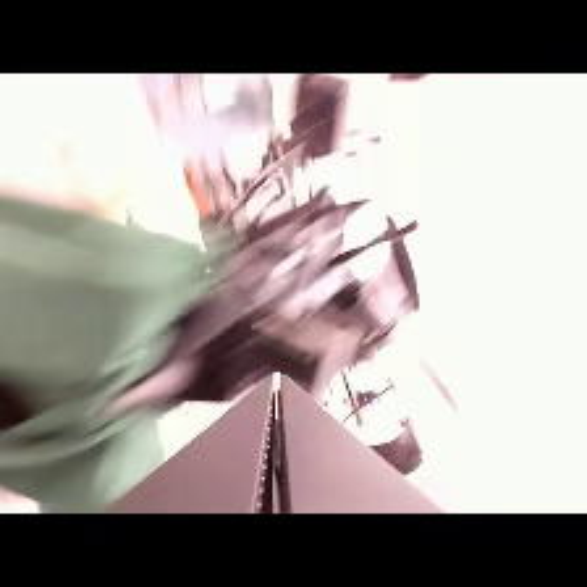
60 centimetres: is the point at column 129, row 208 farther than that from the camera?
Yes
